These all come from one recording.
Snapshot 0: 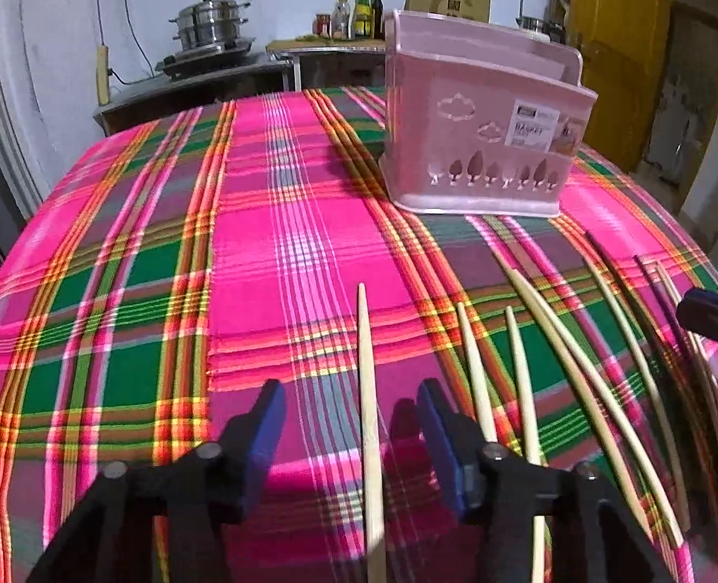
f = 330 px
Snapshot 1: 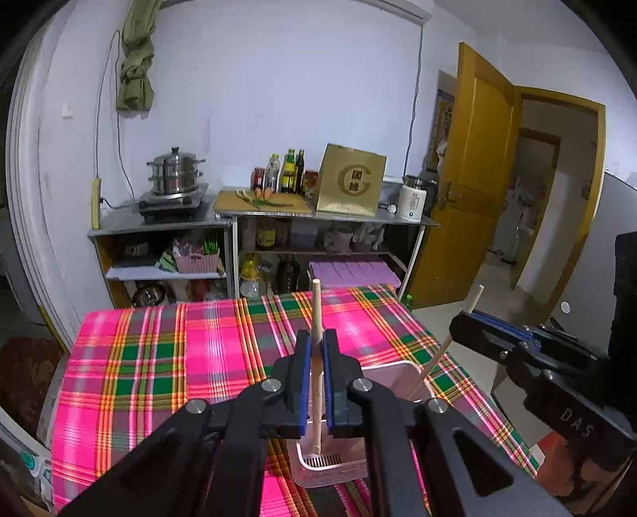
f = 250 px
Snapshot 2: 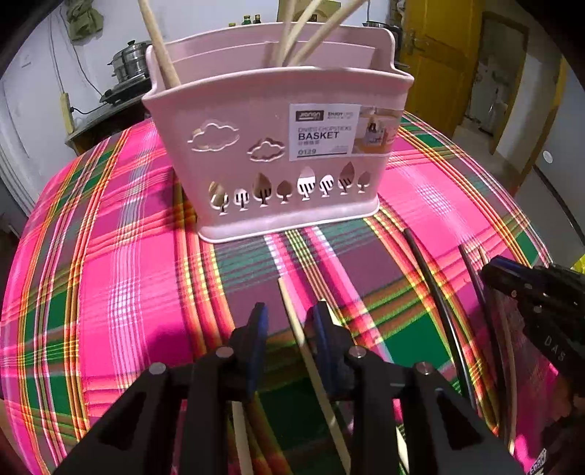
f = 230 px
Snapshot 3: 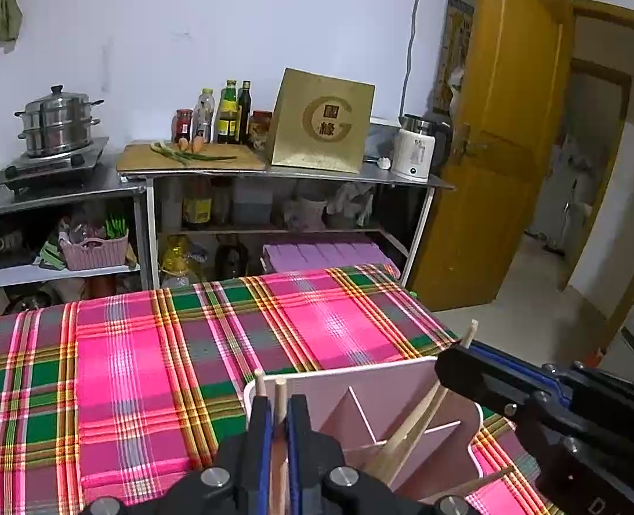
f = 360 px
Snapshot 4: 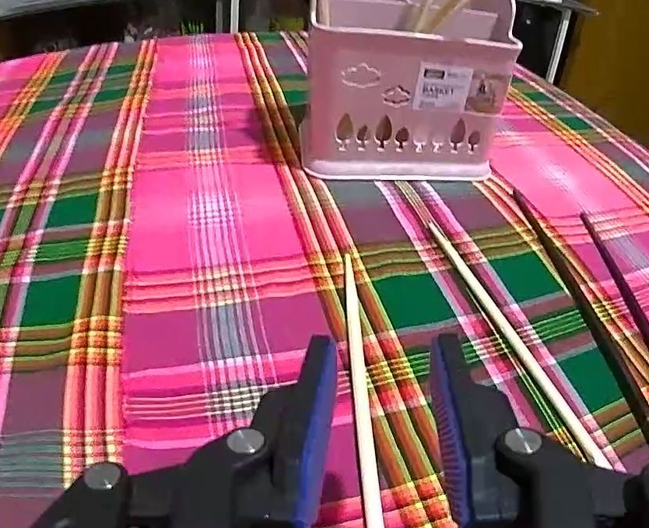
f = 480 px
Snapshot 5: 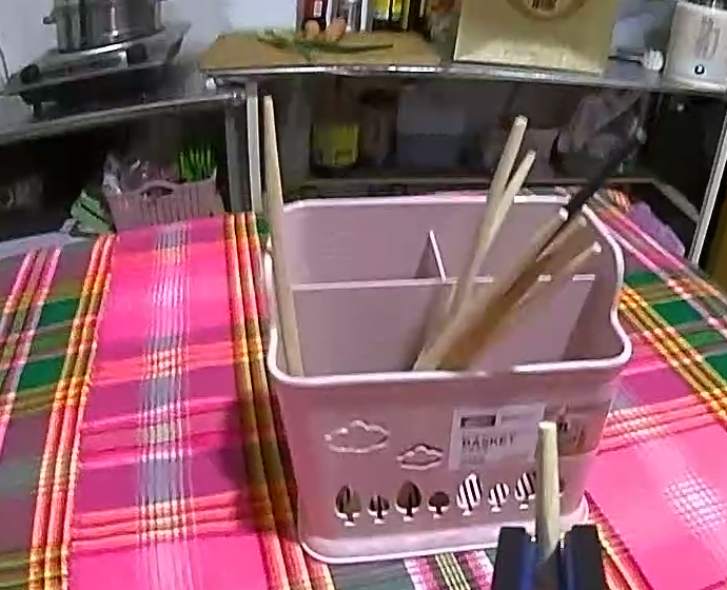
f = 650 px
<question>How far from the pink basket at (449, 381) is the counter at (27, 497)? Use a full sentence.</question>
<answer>In the real scene, the counter at (27, 497) and the pink basket at (449, 381) are separated by 25.7 centimetres, point to point.</answer>
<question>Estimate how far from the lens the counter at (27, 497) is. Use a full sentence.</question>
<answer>Along the camera's viewing axis, the counter at (27, 497) is 32.4 centimetres out.</answer>
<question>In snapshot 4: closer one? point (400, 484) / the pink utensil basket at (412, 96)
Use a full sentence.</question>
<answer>Between point (400, 484) and the pink utensil basket at (412, 96), the lens is nearest to point (400, 484).</answer>
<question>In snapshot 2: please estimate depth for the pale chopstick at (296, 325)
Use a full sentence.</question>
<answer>Relative to the camera, the pale chopstick at (296, 325) sits at a depth of 12.0 centimetres.</answer>
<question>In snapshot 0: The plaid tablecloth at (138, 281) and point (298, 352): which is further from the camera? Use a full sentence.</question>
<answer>Of the pair the plaid tablecloth at (138, 281) and point (298, 352), the one farther out is the plaid tablecloth at (138, 281).</answer>
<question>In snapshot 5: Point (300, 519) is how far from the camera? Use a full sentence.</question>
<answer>Relative to the camera, point (300, 519) sits at a depth of 30.3 centimetres.</answer>
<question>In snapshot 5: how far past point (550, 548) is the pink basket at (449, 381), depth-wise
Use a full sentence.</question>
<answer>The front-to-back separation from point (550, 548) back to the pink basket at (449, 381) is 13.0 centimetres.</answer>
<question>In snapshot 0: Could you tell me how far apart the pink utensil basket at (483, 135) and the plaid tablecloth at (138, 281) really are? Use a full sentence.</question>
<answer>The plaid tablecloth at (138, 281) lies at a distance from the pink utensil basket at (483, 135) of about 23.4 centimetres.</answer>
